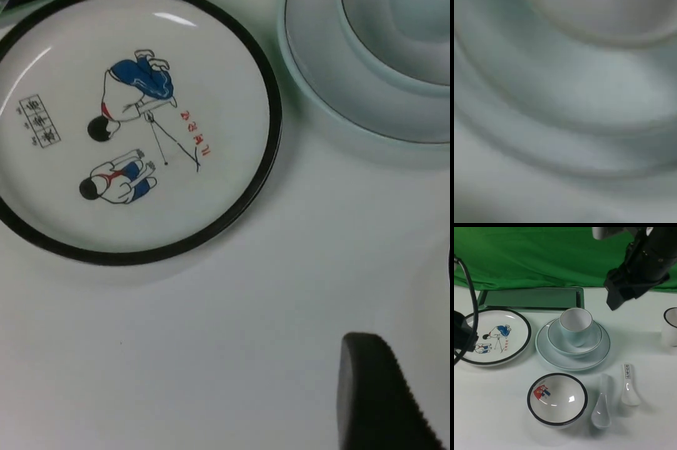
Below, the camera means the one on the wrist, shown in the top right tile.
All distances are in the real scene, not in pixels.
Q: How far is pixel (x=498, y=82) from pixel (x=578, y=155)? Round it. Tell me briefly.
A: About 5cm.
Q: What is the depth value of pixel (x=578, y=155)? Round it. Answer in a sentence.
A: It's roughly 31cm from the lens.
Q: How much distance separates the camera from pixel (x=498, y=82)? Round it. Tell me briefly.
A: Looks like 31cm.
